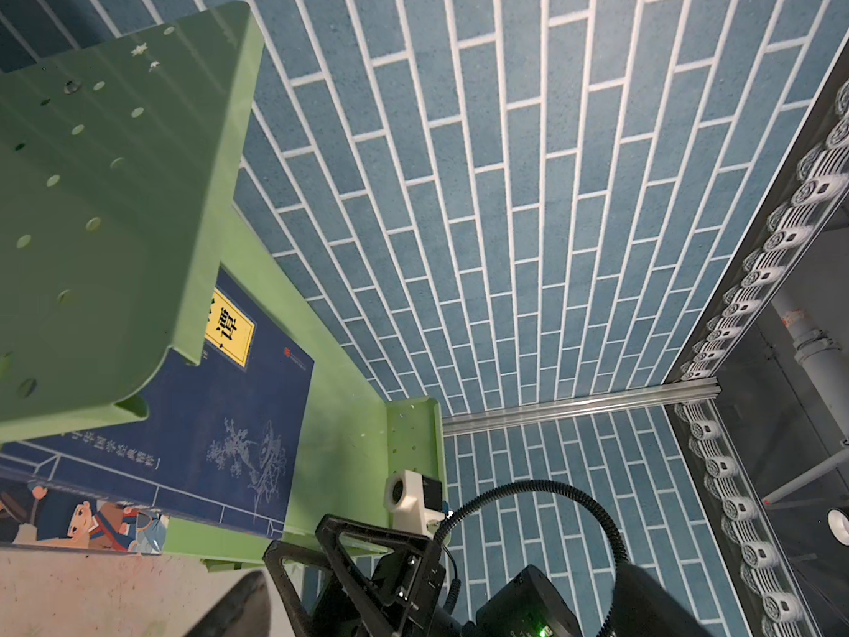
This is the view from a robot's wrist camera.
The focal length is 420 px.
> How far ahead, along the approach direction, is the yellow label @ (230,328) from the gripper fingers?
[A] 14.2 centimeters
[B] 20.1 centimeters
B
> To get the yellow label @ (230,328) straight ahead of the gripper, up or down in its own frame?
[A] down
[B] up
A
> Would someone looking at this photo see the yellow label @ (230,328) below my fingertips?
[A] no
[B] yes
A
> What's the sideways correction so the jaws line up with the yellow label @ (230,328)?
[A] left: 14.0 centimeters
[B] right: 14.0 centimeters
A
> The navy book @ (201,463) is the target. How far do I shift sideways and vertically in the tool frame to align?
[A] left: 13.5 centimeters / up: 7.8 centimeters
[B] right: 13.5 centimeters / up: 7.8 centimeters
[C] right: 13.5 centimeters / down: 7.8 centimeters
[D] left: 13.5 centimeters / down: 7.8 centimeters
D
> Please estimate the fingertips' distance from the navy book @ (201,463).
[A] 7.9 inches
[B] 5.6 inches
A
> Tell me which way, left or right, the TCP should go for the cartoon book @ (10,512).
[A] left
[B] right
A
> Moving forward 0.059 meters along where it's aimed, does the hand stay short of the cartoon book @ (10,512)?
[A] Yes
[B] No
A
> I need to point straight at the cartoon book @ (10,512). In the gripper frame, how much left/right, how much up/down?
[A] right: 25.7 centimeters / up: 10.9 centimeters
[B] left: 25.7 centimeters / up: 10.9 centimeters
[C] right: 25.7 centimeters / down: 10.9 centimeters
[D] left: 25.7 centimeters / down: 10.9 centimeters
D
